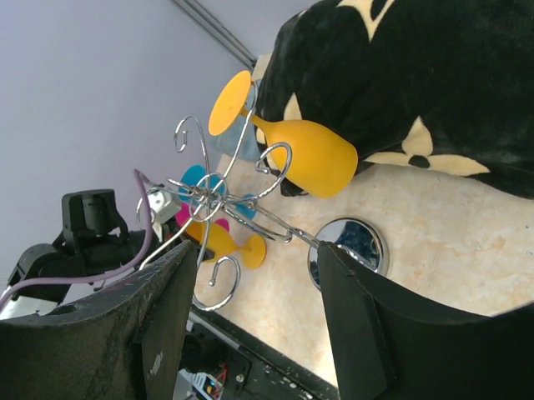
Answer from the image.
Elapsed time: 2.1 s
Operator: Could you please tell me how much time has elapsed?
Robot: The elapsed time is 2.1 seconds.
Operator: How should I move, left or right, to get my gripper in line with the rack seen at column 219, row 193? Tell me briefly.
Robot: Should be left.
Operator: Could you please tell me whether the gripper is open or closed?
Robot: Open
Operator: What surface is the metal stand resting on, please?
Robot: A light beige tabletop
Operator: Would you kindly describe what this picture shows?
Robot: A wrist-mounted camera view shows a metal wire rack holding colourful plastic goblets, with a dark floral-patterned cloth behind it and a robot arm to the left.
